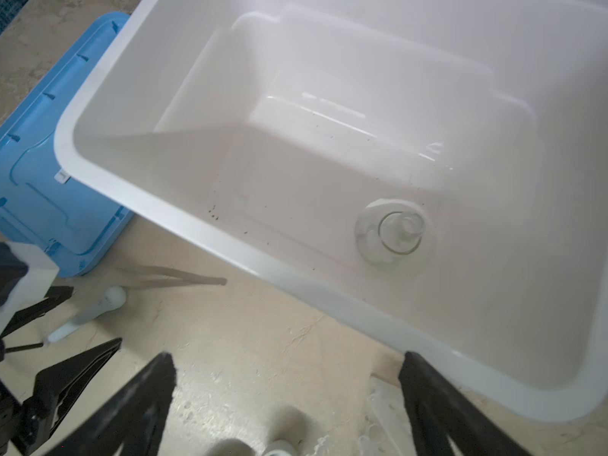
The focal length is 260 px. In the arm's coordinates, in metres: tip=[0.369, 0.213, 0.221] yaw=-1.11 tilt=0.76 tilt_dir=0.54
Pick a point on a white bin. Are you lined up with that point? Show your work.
White bin: pixel (322, 303)
Spot straight below the gripper: (299, 328)
Offset right in the picture ≈ 0.016 m
Offset up in the picture ≈ 0.022 m
Picture right, in the arm's axes = (cos(yaw), sin(yaw)) = (cos(-1.11), sin(-1.11)) = (0.445, -0.896)
Picture up, in the arm's axes = (-sin(yaw), cos(yaw)) = (0.896, 0.445)
Move = offset right · picture right + offset up · picture up = 0.016 · (0.445, -0.896) + 0.022 · (0.896, 0.445) = (0.027, -0.005) m
Target = tip + move = (0.369, 0.213) + (0.027, -0.005) = (0.396, 0.208) m
Distance to move = √(0.027² + (-0.005)²) = 0.027 m
Lined up (within 0.02 m)? 0.027 ≥ 0.02, so no
